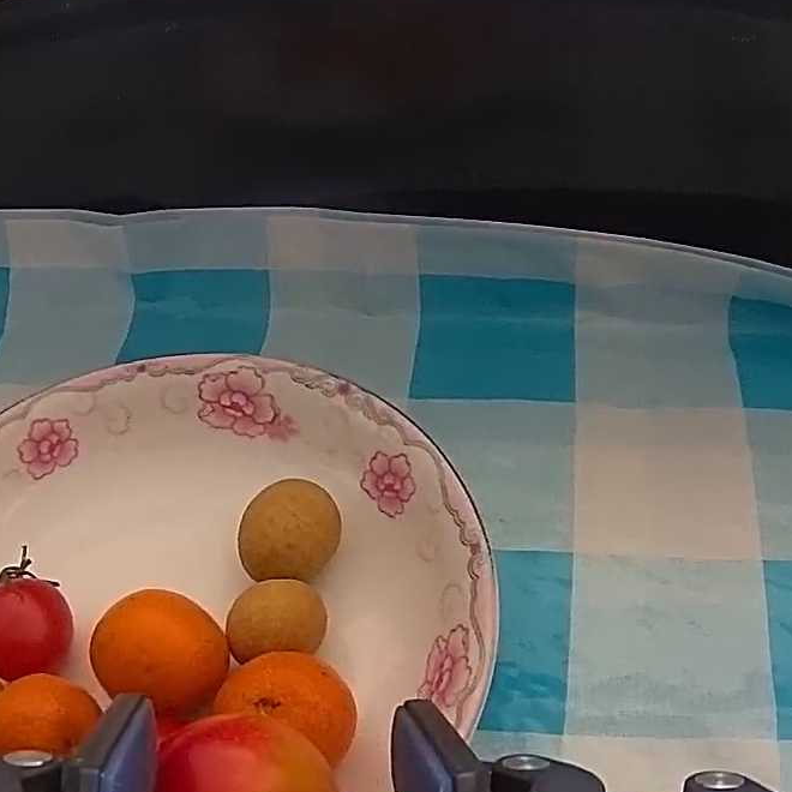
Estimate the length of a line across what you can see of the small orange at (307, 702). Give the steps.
True size ≈ 3.0 cm
Edges: (234, 670), (355, 724)
Apparent size = √((355 - 234)² + (724 - 670)²) = 133 px
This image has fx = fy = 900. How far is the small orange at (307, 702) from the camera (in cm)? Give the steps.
Depth = focal length × true size / apparent size = 900 × 3.0 / 133 = 20.3 cm
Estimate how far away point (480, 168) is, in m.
0.275
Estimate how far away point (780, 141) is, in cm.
23.2
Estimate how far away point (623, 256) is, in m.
0.271
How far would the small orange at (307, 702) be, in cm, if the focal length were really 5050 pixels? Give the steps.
Depth = focal length × true size / apparent size = 5050 × 3.0 / 133 = 113.9 cm
